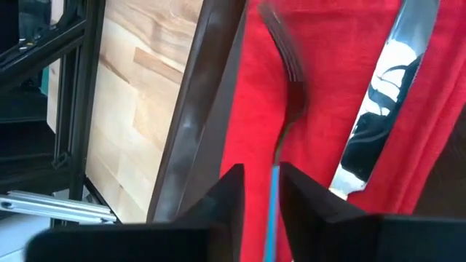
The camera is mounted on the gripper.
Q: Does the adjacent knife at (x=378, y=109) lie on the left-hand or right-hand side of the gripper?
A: right
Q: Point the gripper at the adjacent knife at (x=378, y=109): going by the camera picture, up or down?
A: up
